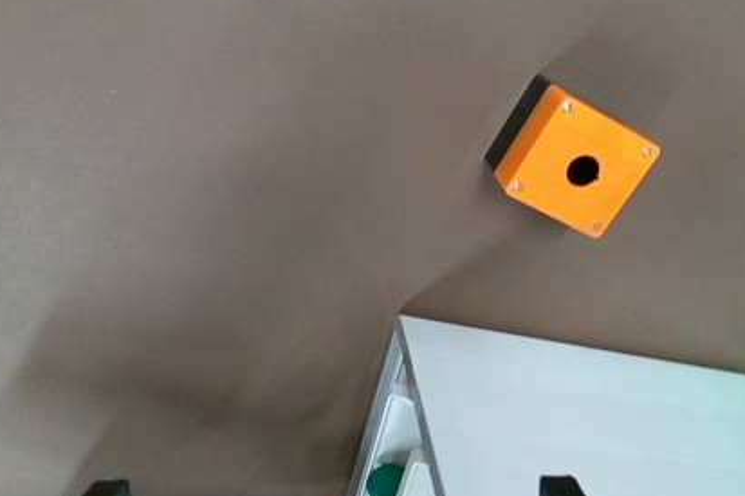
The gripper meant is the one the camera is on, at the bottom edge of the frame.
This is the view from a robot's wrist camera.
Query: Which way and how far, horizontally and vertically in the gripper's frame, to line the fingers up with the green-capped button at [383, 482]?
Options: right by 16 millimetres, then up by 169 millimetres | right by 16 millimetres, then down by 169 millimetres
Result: right by 16 millimetres, then down by 169 millimetres
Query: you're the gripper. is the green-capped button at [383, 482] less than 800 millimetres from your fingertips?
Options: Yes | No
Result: Yes
